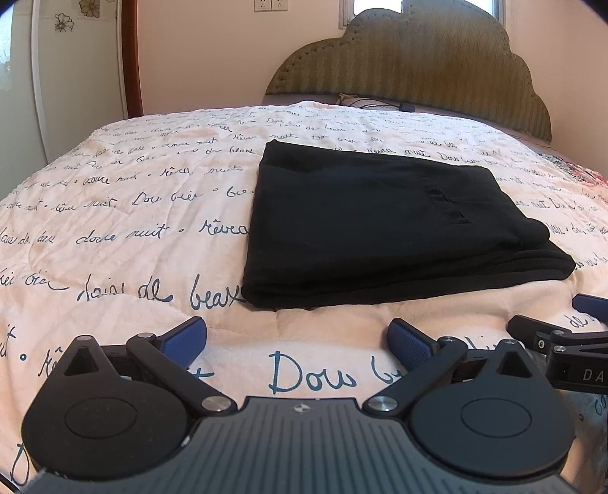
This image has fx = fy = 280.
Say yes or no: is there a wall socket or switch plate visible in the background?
Yes, on the back wall.
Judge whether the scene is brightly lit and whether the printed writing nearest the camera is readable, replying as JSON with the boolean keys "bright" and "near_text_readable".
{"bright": true, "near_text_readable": true}
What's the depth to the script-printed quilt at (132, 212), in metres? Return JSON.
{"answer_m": 0.236}
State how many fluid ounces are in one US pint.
16 US fluid ounces
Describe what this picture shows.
A folded black cloth lies on a bed covered with a pale sheet printed with handwriting, with a scalloped headboard behind it and a dark gripper in the foreground.
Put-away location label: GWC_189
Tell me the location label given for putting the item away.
The put-away location label is GWC_189.
